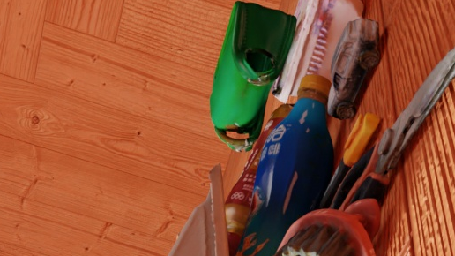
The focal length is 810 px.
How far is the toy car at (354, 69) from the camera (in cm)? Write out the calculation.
Edge pixels: (369, 19), (336, 118)
Real size parallel to the image plane ≈ 8.7 cm
Apparent size = √((369 − 336)² + (118 − 19)²) = 104 px
Distance = focal length × real size / apparent size = 810 × 8.7 / 104 = 67.8 cm
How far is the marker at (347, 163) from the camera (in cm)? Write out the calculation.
Edge pixels: (371, 112), (328, 207)
Real size parallel to the image plane ≈ 8.0 cm
Apparent size = √((371 − 328)² + (207 − 112)²) = 104 px
Distance = focal length × real size / apparent size = 810 × 8.0 / 104 = 62.3 cm
